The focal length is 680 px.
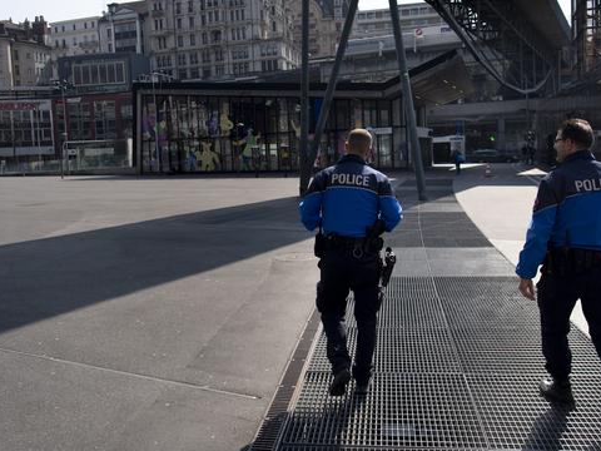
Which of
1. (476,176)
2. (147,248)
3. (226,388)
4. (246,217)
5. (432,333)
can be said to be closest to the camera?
(226,388)

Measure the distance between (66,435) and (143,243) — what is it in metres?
8.24

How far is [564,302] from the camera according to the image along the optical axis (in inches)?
163

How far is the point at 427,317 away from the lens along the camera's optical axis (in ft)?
22.0

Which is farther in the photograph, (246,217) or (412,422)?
(246,217)

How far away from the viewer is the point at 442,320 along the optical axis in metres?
6.60

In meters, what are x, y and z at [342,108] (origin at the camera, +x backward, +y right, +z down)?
(-45.70, 2.83, -7.89)

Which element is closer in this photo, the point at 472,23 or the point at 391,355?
the point at 391,355

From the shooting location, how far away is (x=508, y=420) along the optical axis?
13.8 ft

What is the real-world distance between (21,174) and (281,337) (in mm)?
63675

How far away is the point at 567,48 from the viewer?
5044cm

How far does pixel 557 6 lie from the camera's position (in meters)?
39.0

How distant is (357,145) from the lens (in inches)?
191

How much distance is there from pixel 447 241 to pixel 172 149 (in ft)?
128

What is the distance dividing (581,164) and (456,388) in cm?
176

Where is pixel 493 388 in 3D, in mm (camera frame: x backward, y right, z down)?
(-4744, 1361, 1150)

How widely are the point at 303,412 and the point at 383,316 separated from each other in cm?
261

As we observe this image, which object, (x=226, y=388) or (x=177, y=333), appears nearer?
(x=226, y=388)

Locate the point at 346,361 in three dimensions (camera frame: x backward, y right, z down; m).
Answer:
(-4.62, 0.31, 0.93)

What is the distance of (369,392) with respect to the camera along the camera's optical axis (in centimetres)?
472

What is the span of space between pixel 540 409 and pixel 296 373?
1.78 metres

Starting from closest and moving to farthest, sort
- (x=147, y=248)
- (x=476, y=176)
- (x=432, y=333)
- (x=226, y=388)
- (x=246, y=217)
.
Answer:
1. (x=226, y=388)
2. (x=432, y=333)
3. (x=147, y=248)
4. (x=246, y=217)
5. (x=476, y=176)

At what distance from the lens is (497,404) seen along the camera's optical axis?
4.47m
